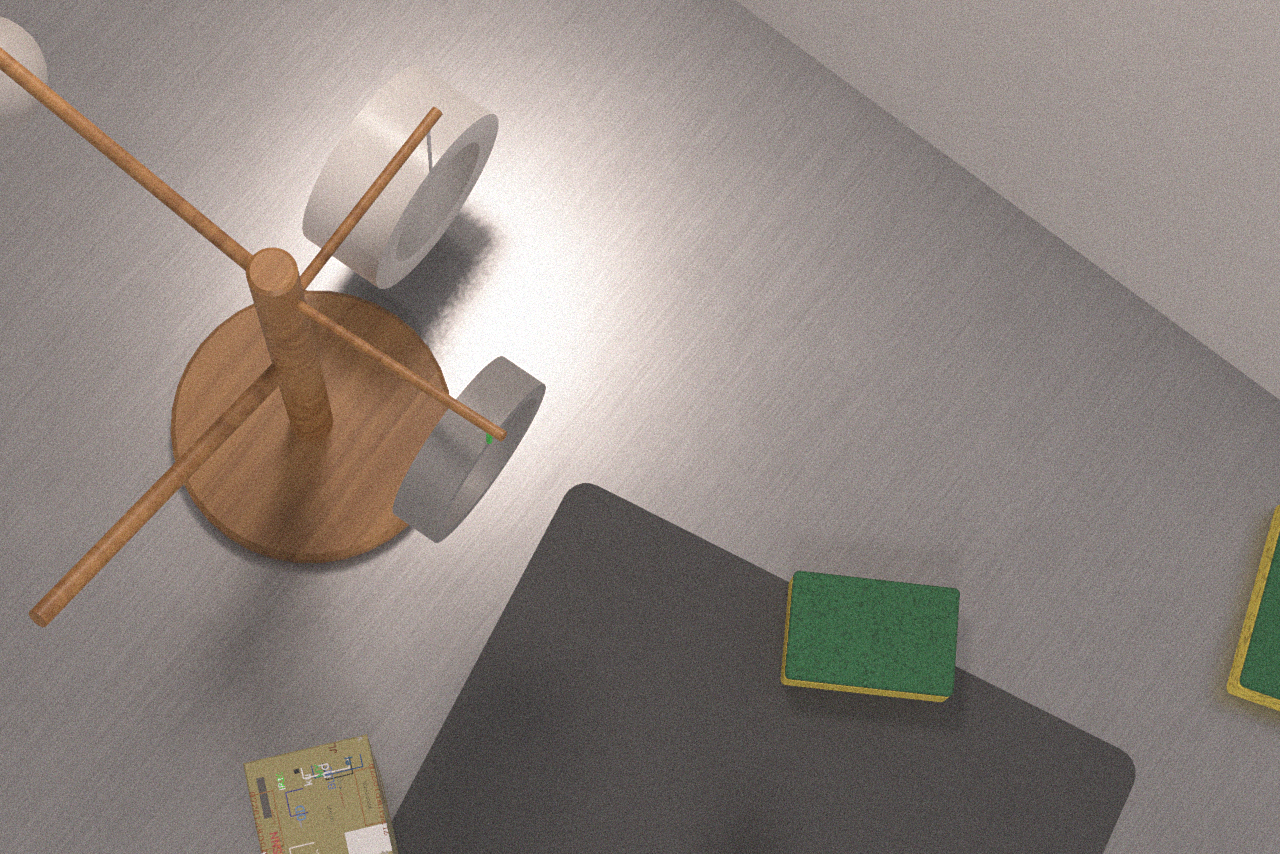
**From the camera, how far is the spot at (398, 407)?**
It's about 132 cm away.

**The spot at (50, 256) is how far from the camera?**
Looks like 134 cm.

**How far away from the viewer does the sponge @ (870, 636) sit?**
I'd estimate 129 cm.

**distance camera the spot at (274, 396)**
About 131 cm.

